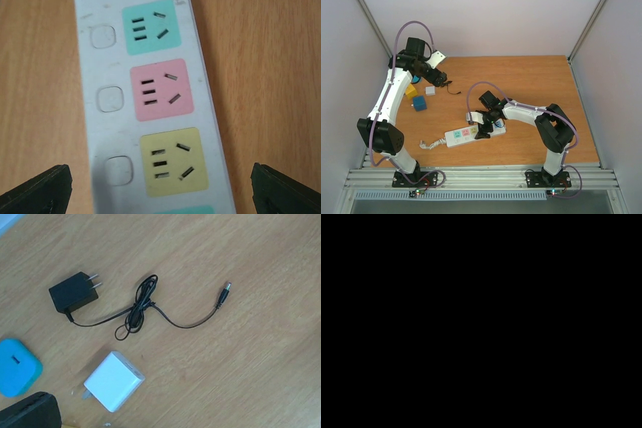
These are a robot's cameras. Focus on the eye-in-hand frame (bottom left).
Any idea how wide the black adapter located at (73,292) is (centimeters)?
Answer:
3.9 centimeters
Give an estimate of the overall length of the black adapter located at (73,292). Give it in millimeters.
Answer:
55 millimeters
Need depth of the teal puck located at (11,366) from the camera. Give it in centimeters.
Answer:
35.8 centimeters
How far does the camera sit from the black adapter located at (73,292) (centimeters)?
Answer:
35.4 centimeters
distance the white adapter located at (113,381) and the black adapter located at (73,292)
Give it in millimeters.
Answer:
122 millimeters
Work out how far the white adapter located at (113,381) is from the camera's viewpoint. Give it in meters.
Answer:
0.326 meters
